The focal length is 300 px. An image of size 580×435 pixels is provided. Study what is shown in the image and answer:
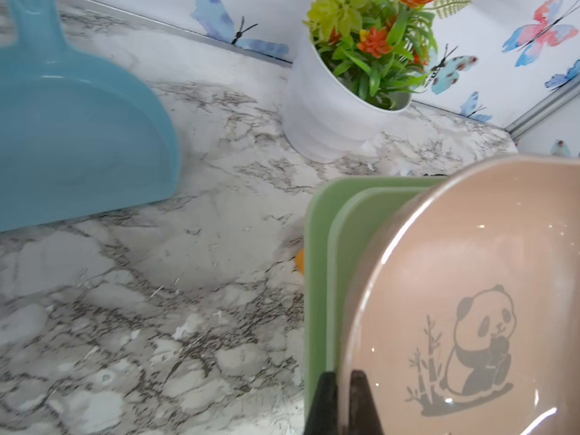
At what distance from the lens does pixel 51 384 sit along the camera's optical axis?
8.36 inches

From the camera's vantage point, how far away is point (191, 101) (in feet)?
1.115

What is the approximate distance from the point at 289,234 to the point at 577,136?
745 millimetres

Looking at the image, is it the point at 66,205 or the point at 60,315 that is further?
the point at 66,205

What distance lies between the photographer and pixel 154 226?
27.3cm

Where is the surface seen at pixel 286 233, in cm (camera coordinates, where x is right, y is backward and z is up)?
(-0.1, -32.0, -1.5)

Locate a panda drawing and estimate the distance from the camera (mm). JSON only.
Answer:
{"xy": [475, 353], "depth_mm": 128}

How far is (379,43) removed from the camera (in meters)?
0.246

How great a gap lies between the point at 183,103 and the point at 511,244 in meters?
0.320

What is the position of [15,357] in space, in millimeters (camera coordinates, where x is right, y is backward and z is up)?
(-161, -211, -78)

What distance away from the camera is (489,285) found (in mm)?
123

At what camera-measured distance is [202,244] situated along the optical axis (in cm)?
28.2

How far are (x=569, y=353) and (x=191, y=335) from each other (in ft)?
0.785

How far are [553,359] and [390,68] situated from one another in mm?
233

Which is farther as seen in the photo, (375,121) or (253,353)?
(375,121)

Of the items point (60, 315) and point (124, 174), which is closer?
point (60, 315)

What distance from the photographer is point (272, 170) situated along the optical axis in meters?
0.344

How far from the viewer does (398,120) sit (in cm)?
50.0
